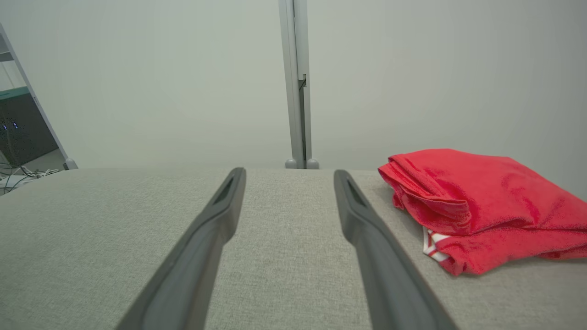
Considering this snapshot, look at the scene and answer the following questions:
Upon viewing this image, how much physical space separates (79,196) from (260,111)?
0.47m

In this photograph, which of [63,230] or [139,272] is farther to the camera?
[63,230]

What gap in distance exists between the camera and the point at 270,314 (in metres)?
0.19

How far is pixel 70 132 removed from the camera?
87.9cm

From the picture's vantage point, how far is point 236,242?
26.5cm

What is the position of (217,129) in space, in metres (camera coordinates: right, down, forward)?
(-0.248, -0.111, 0.747)

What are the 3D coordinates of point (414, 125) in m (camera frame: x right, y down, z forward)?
(0.347, -0.104, 0.628)

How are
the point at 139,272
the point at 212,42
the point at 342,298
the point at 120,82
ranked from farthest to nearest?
1. the point at 120,82
2. the point at 212,42
3. the point at 139,272
4. the point at 342,298

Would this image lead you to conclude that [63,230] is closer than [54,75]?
Yes

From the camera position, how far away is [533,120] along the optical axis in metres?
0.56

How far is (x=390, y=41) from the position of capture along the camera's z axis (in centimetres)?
54.8

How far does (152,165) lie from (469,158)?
97.4 centimetres

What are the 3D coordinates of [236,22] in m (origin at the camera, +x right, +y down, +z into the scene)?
(-0.149, -0.374, 0.595)

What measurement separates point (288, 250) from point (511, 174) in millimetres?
277

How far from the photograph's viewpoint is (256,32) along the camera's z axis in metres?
0.60

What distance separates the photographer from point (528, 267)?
0.21 meters

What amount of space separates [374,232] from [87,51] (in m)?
1.02

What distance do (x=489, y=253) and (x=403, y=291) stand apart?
0.22m

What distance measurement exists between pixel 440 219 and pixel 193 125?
2.428 ft

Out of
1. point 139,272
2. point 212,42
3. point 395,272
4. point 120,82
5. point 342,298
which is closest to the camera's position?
point 395,272

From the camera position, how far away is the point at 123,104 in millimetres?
771

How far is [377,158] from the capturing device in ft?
2.27
